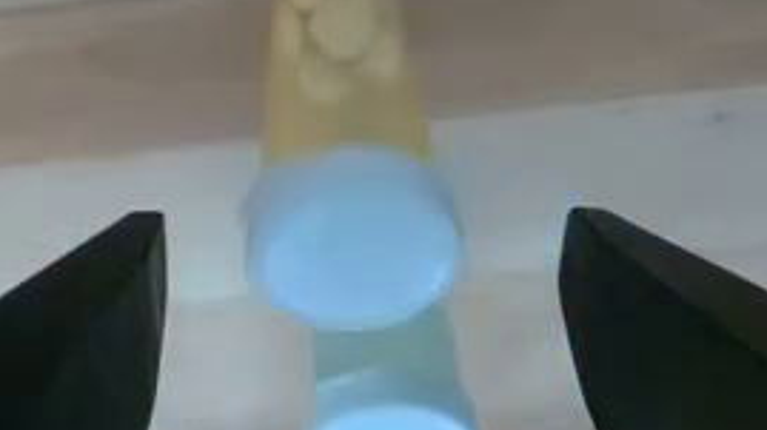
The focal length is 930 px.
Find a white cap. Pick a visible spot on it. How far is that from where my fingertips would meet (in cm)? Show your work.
Where the fingertips would meet: at (375, 246), depth ≈ 10.9 cm
White cap: at (349, 212), depth ≈ 11.9 cm
Ahead = object depth - fingertip depth = 11.9 - 10.9 = 1.0 cm
Right of the fingertips ≈ -0.2 cm
Down from the fingertips ≈ -0.3 cm
Distance = √(ahead² + right² + down²) = √(1.0² + (-0.2)² + (-0.3)²) = 1.1 cm
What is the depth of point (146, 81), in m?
0.174
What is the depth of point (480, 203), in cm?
19.4
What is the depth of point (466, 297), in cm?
21.5
